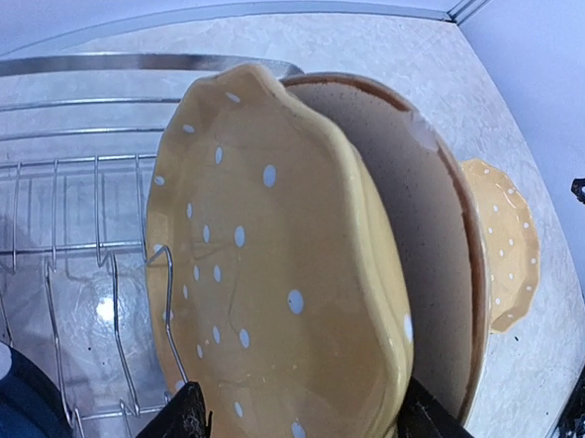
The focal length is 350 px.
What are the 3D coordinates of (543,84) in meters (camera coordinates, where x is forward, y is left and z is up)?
(0.511, -0.476, 0.258)

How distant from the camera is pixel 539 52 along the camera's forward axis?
494 mm

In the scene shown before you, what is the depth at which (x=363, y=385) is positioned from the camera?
0.075m

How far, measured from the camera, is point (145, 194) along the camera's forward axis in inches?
9.74

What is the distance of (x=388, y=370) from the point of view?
69 mm

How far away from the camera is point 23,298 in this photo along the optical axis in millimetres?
189

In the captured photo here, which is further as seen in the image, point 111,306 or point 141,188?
point 141,188

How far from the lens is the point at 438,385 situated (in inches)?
3.02

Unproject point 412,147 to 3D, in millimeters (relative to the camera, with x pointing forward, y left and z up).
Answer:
(87, -31, 19)

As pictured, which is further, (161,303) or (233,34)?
(233,34)

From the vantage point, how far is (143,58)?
15.8 centimetres

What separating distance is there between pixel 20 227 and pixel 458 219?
0.876ft

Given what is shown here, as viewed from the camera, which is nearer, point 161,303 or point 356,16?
point 161,303

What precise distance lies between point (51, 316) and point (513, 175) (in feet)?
1.973

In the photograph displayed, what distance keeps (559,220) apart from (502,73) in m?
0.319

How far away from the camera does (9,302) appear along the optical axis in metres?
0.184

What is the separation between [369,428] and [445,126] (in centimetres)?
43.5

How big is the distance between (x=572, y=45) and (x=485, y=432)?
64.4cm

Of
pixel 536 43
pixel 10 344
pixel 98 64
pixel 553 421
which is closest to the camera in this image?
pixel 98 64

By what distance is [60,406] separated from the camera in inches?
5.16

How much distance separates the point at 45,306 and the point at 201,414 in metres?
0.184

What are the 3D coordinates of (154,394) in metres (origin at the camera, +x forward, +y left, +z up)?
(0.210, 0.096, -0.122)

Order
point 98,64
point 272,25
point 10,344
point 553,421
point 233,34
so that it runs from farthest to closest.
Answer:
point 553,421
point 272,25
point 233,34
point 10,344
point 98,64
